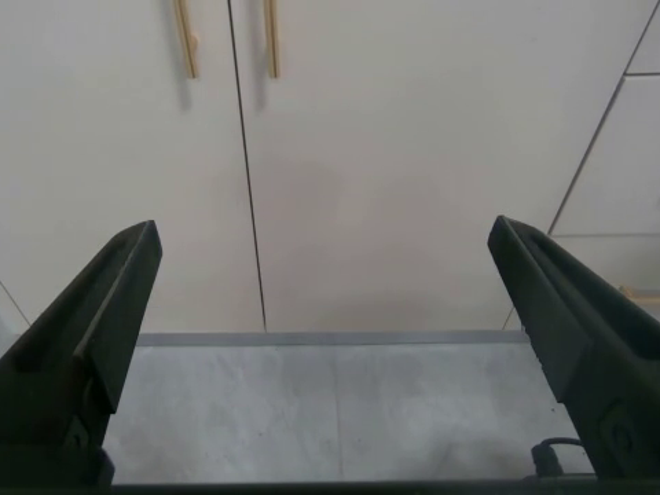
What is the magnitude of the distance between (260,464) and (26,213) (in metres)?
0.49

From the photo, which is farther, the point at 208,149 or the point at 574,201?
the point at 574,201

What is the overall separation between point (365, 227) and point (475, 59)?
9.27 inches

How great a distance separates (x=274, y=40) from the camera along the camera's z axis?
41.0cm

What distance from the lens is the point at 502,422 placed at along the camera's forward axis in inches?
29.45

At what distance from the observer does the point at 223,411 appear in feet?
2.41

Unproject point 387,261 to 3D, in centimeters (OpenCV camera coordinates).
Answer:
(7.9, 2.0, 65.0)

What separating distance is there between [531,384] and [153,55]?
776 millimetres

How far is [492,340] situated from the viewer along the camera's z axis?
86.3 cm

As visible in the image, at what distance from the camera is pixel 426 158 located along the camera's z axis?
53.6cm

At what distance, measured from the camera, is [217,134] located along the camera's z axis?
1.594 feet

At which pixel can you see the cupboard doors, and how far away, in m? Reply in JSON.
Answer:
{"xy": [378, 151], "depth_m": 0.524}

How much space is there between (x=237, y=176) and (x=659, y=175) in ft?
1.70

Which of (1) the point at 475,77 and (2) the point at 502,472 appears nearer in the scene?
(1) the point at 475,77

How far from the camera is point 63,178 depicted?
1.655ft

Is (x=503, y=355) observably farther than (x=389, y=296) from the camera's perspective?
Yes

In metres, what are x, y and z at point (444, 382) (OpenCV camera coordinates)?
(0.198, 0.236, 0.798)

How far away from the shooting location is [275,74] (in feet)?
1.42
